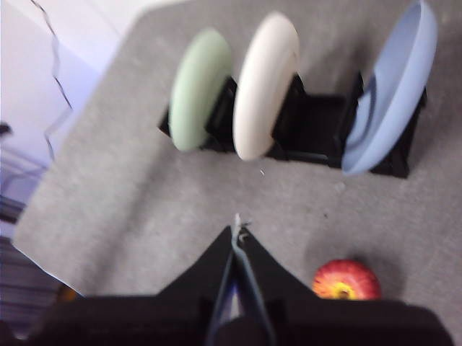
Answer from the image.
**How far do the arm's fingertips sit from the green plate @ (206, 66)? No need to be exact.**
Approximately 37 centimetres.

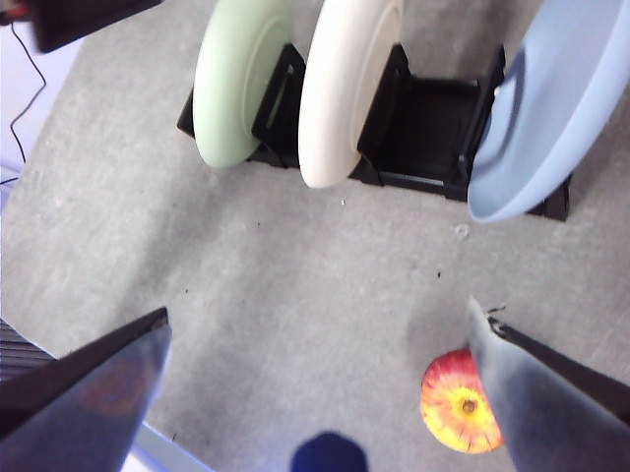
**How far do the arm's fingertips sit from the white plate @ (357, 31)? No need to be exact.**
Approximately 25 centimetres.

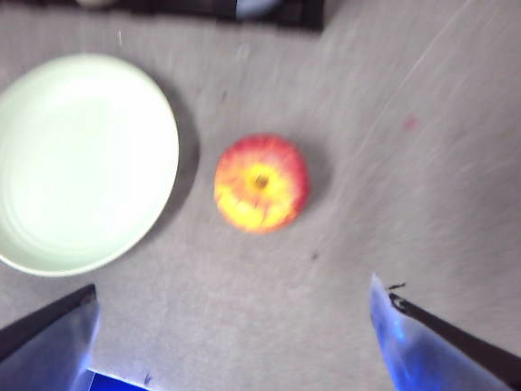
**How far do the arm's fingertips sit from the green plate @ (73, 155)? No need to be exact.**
Approximately 30 centimetres.

